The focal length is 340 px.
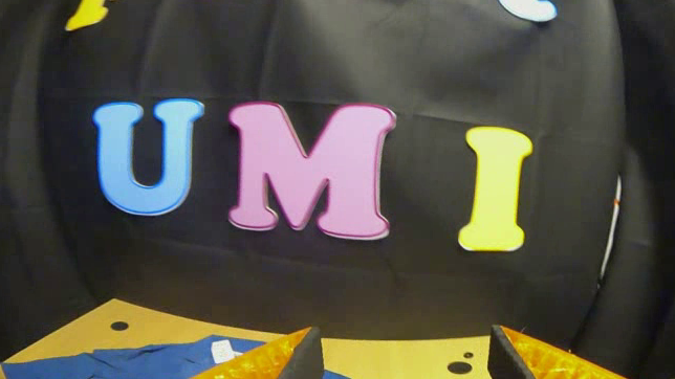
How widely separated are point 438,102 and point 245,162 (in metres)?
0.439

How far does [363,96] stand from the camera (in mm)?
677

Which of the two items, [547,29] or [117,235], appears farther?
[117,235]

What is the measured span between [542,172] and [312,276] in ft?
1.956

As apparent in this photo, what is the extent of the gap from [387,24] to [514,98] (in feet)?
1.148

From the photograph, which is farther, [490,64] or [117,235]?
[117,235]

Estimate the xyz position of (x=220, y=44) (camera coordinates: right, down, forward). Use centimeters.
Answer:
(-29.3, -38.1, 69.6)

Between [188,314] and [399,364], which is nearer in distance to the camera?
[399,364]

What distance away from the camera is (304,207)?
710 mm

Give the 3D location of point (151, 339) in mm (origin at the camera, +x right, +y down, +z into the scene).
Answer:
(-501, 424, 685)

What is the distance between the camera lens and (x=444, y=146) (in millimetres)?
668

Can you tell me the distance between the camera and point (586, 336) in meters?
0.662

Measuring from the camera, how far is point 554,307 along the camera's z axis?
0.702m

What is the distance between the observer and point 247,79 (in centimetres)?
69.6

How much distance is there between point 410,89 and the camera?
67.1cm

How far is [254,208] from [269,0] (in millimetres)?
554

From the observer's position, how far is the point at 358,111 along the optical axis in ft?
2.194
